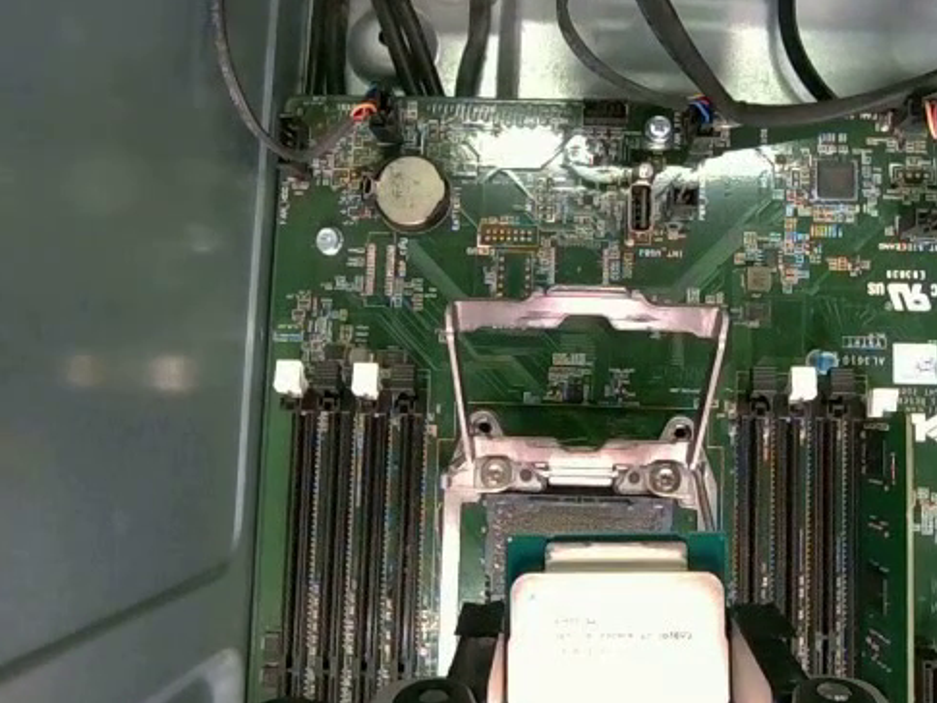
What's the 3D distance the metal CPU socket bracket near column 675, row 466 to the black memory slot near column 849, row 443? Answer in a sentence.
The estimated distance from the black memory slot near column 849, row 443 to the metal CPU socket bracket near column 675, row 466 is 4.8 centimetres.
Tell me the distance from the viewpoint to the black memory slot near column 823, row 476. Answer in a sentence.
Looking through the camera, the black memory slot near column 823, row 476 is about 21.0 centimetres away.
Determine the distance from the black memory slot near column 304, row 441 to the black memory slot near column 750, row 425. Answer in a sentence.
The 3D distance between the black memory slot near column 304, row 441 and the black memory slot near column 750, row 425 comes to 12.4 centimetres.
